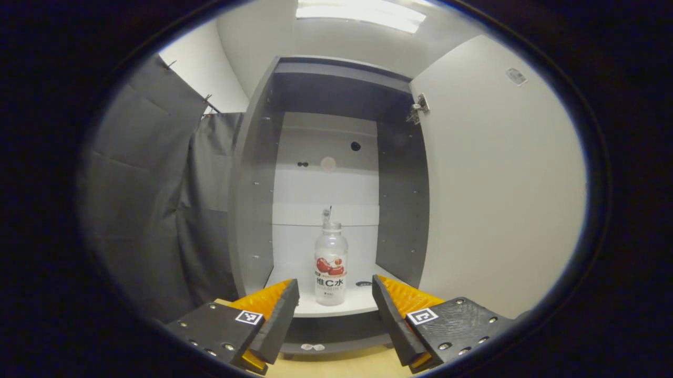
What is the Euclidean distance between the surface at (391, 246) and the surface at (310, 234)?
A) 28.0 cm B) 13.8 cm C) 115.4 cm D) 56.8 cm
A
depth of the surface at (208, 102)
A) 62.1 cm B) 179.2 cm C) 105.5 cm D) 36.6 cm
C
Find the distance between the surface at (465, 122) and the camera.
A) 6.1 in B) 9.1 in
B
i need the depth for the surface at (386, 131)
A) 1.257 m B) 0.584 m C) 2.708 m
B
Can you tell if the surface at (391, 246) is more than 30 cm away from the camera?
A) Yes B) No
A
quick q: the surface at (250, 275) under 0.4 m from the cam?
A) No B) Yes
B
